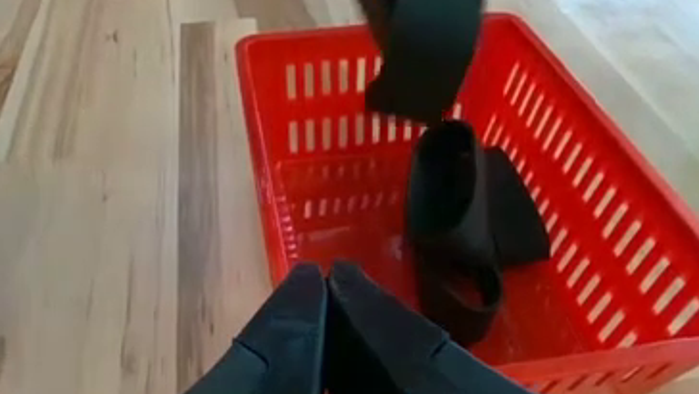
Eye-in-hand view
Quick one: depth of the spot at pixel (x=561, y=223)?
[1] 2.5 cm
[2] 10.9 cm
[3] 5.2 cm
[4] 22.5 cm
[4]
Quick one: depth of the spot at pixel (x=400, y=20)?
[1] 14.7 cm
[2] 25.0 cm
[1]
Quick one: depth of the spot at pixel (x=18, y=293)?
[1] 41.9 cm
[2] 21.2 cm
[2]
